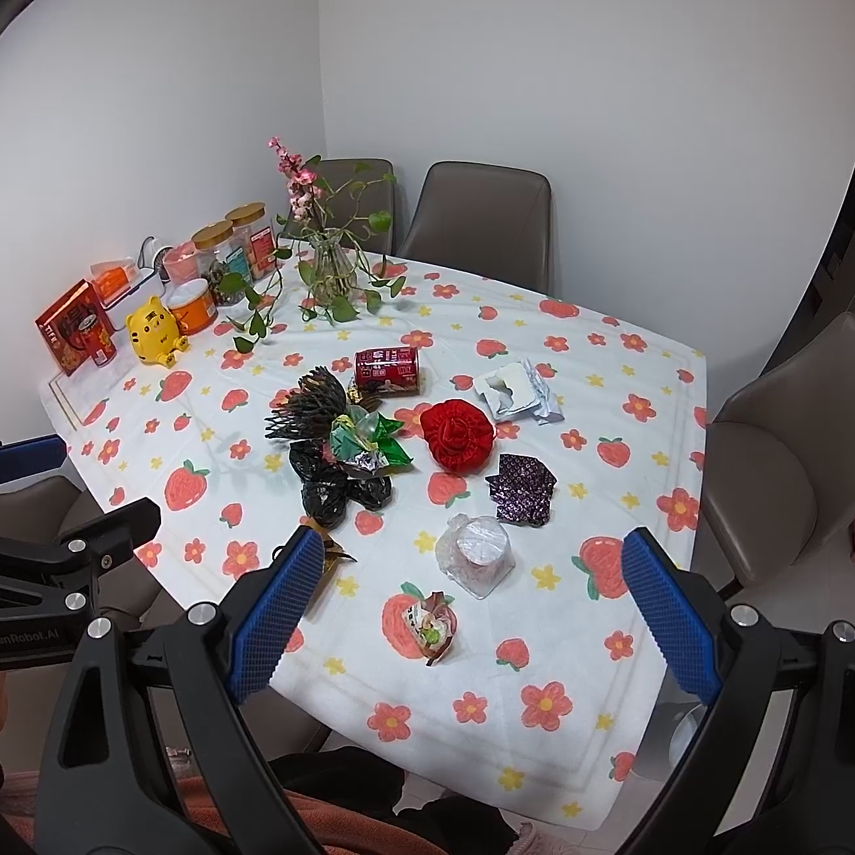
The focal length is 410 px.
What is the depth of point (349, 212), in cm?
117.0
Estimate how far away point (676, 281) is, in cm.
108.8
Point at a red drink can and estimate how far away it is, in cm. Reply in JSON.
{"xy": [382, 369], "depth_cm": 54.3}
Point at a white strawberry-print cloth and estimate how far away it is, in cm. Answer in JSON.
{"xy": [529, 719], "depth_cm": 31.6}
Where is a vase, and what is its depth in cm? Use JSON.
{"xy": [331, 271], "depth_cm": 68.2}
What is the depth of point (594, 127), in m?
0.86
